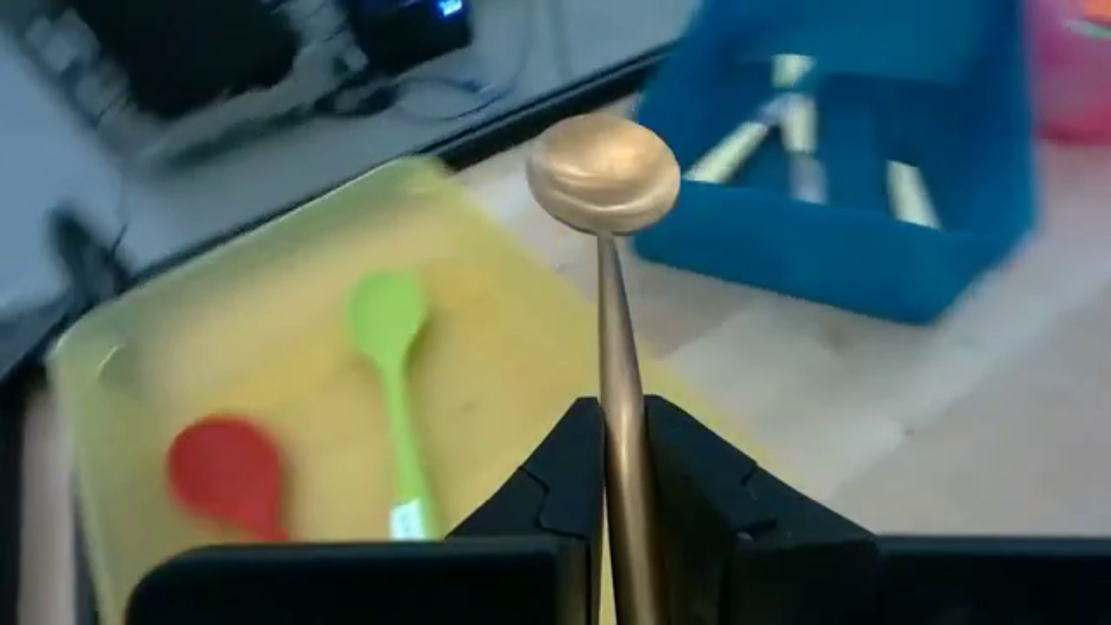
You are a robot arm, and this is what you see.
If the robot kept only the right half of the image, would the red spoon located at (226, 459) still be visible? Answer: no
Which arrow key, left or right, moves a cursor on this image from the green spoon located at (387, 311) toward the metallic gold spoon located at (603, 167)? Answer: right
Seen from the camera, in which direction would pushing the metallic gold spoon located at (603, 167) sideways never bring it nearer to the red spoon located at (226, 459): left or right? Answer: right
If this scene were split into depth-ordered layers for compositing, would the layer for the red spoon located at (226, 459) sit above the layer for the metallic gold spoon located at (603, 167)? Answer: no
